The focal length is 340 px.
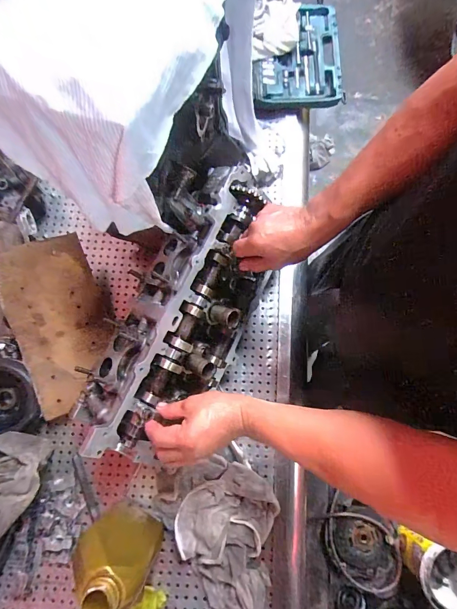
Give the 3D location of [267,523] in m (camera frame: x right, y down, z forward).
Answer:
(0.065, 0.364, 0.563)

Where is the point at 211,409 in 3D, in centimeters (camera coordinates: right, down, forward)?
(-2.1, 13.0, 41.8)

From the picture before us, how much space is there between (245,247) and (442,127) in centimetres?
24.7

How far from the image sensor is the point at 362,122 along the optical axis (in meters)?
1.448

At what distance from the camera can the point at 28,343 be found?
606 millimetres

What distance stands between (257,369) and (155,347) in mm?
246

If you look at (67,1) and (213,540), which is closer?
(67,1)

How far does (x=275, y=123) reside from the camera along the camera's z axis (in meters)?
0.744

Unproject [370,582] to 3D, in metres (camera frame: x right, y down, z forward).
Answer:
(0.453, 0.888, 1.077)

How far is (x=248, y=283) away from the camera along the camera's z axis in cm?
57.9

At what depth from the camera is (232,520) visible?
55.1 centimetres

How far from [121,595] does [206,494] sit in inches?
7.74

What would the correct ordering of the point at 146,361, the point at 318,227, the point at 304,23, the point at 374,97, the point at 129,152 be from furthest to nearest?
the point at 374,97 → the point at 304,23 → the point at 146,361 → the point at 318,227 → the point at 129,152

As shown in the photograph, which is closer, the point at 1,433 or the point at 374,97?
the point at 1,433

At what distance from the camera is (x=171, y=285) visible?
1.688 ft

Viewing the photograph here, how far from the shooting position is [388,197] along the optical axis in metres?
0.378

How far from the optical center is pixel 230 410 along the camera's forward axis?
413 millimetres

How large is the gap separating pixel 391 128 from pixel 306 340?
0.428 meters

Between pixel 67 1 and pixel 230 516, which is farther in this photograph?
pixel 230 516

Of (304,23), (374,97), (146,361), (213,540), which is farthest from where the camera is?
(374,97)

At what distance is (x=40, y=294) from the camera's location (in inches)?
24.11

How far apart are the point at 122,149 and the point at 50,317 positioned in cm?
38.9

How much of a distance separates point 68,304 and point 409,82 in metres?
1.683
